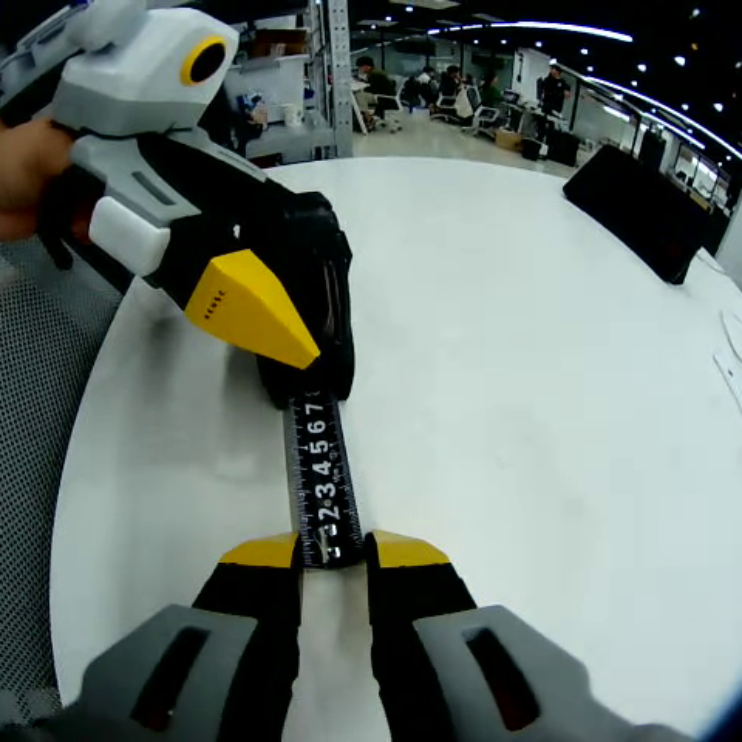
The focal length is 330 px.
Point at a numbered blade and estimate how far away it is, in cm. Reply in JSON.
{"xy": [323, 506], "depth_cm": 11.9}
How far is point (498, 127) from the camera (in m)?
2.99
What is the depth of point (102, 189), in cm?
8.7
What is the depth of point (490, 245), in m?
0.25
